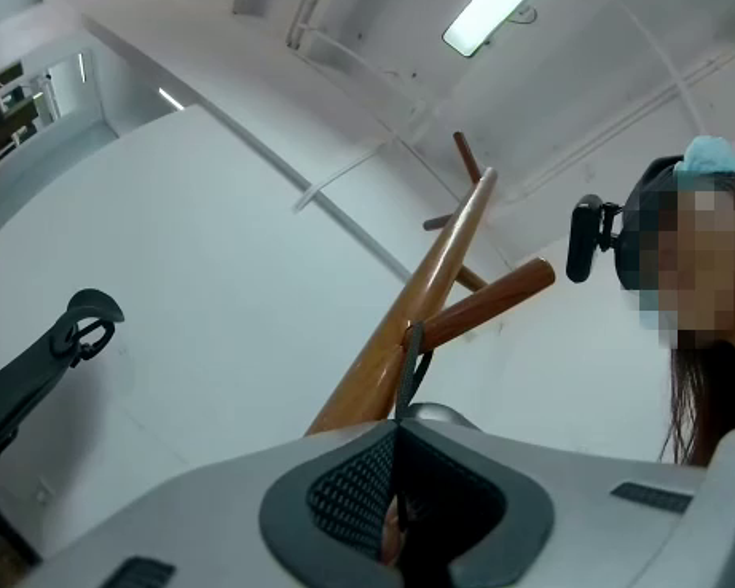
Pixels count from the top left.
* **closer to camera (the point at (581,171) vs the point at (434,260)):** the point at (434,260)
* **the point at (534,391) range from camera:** 899 millimeters
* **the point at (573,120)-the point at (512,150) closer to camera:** the point at (573,120)
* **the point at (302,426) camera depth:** 771 millimeters
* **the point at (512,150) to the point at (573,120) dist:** 470 millimeters
